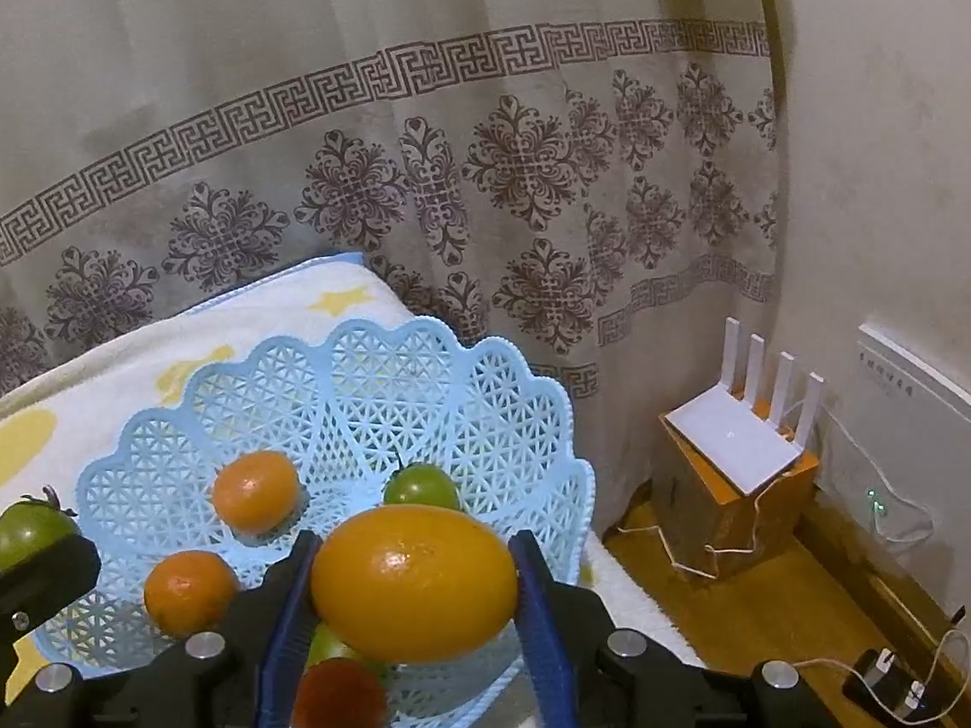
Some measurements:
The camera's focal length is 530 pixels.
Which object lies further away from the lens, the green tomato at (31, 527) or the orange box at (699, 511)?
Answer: Farther: the orange box
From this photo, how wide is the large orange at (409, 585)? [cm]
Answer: Approximately 4.2 centimeters.
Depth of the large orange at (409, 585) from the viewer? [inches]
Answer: It's about 3.8 inches away.
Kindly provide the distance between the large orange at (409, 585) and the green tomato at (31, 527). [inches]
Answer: approx 4.8 inches
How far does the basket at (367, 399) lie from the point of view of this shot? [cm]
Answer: I'd estimate 25.7 centimeters.
